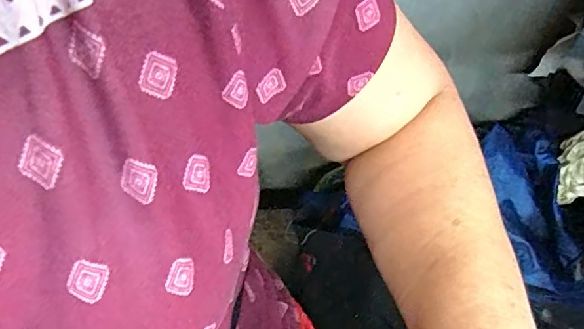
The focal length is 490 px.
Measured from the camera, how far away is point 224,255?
0.213 meters

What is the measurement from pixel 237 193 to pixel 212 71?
0.062 meters

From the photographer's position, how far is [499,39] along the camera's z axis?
536mm

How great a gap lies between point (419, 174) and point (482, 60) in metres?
0.364

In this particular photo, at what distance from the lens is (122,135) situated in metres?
0.157

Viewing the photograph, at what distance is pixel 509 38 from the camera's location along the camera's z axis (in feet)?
1.742

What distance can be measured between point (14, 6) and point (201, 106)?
0.068 m

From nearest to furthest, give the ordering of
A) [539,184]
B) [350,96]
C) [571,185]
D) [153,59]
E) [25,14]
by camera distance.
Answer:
[25,14]
[153,59]
[350,96]
[539,184]
[571,185]

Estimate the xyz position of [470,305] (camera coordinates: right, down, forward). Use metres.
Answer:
(0.079, 0.062, 0.217)

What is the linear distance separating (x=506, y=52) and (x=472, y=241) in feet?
1.266

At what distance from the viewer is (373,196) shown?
0.911 ft

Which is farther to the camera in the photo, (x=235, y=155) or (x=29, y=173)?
(x=235, y=155)

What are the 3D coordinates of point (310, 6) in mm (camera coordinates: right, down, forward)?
(7, -60, 187)

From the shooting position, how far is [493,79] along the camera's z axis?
22.95 inches

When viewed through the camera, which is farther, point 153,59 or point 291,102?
point 291,102

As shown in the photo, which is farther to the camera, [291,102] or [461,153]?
[461,153]

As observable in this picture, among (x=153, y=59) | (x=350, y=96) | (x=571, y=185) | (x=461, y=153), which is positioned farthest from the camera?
(x=571, y=185)

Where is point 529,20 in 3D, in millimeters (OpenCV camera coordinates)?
(249, -150, 503)

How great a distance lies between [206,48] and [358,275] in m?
0.348

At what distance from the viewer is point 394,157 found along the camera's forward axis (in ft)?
0.891

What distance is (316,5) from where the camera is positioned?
0.188 metres

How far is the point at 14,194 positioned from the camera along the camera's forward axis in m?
0.154

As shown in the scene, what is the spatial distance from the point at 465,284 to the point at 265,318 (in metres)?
0.197
